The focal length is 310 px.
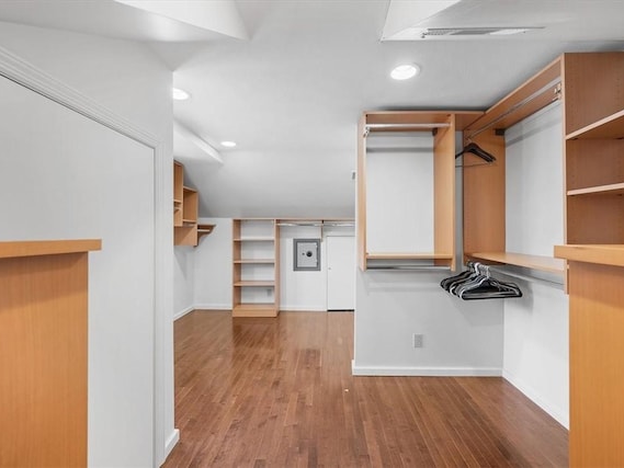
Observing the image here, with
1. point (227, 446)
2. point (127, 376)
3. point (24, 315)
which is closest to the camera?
point (24, 315)

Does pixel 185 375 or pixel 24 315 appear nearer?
pixel 24 315

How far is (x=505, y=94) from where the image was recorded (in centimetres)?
242

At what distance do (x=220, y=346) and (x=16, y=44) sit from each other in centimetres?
348

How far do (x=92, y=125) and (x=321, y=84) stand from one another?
1480 mm

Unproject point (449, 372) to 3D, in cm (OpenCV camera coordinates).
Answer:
(132, 132, 294)

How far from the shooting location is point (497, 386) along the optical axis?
2.73 metres

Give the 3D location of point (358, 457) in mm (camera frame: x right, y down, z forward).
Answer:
(285, 1366, 1898)

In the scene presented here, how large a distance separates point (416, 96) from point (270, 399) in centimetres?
277

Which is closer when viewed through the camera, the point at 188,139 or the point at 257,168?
the point at 188,139

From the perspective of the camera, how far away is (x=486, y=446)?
77.2 inches

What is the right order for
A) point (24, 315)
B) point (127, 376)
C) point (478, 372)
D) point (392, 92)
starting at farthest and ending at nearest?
point (478, 372)
point (392, 92)
point (127, 376)
point (24, 315)

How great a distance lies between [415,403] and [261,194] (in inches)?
147

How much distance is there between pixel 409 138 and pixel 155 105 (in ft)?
7.36

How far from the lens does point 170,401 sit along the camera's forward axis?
2.05 meters

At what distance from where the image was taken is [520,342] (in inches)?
105

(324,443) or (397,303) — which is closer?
(324,443)

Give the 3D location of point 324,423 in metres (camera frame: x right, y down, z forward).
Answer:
(0.09, 1.37, 2.25)

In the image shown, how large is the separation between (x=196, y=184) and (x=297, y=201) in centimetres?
162

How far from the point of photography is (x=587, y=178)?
5.53ft

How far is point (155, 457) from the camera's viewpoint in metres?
1.85

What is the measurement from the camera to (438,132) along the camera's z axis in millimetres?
2904

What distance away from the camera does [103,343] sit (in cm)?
144
